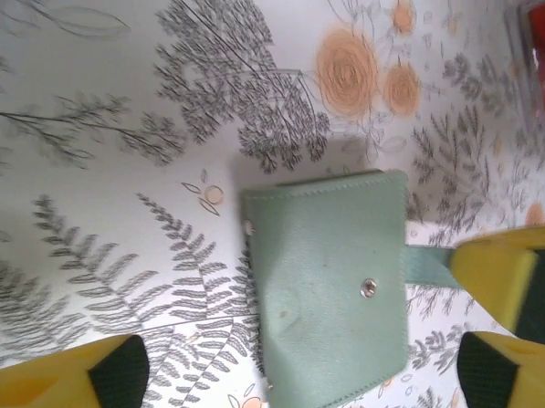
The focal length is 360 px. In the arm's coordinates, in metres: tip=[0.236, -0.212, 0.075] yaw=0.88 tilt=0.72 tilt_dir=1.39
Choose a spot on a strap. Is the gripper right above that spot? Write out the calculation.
Strap: pixel (425, 265)
Going straight down, the gripper lands at: (205, 290)
Offset right in the image ≈ 0.106 m
Offset up in the image ≈ -0.002 m
Image right, in the arm's axes = (cos(yaw), sin(yaw)) = (cos(0.88), sin(0.88)) = (0.637, 0.771)
Image up, in the arm's axes = (-sin(yaw), cos(yaw)) = (-0.771, 0.637)
Move = offset right × image right + offset up × image up = 0.106 × (0.637, 0.771) + (-0.002) × (-0.771, 0.637) = (0.069, 0.080) m
Target = tip + move = (0.236, -0.212) + (0.069, 0.080) = (0.305, -0.132) m
Length of the move = √(0.069² + 0.080²) = 0.106 m
Lined up (within 0.02 m)? 0.106 ≥ 0.02, so no
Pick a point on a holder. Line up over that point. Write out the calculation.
Holder: pixel (329, 283)
Going straight down, the gripper lands at: (205, 290)
Offset right in the image ≈ 0.047 m
Offset up in the image ≈ -0.001 m
Image right, in the arm's axes = (cos(yaw), sin(yaw)) = (cos(0.88), sin(0.88)) = (0.637, 0.771)
Image up, in the arm's axes = (-sin(yaw), cos(yaw)) = (-0.771, 0.637)
Move = offset right × image right + offset up × image up = 0.047 × (0.637, 0.771) + (-0.001) × (-0.771, 0.637) = (0.031, 0.036) m
Target = tip + move = (0.236, -0.212) + (0.031, 0.036) = (0.267, -0.176) m
Length of the move = √(0.031² + 0.036²) = 0.048 m
Lined up before moving (within 0.02 m)? 0.048 ≥ 0.02, so no
